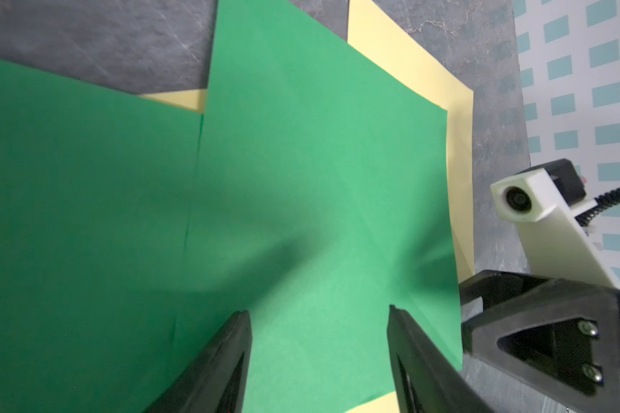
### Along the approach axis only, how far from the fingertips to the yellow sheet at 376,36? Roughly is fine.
12 centimeters

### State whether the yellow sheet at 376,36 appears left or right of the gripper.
right

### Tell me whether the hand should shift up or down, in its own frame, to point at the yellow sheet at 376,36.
up

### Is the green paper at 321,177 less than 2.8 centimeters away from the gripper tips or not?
no

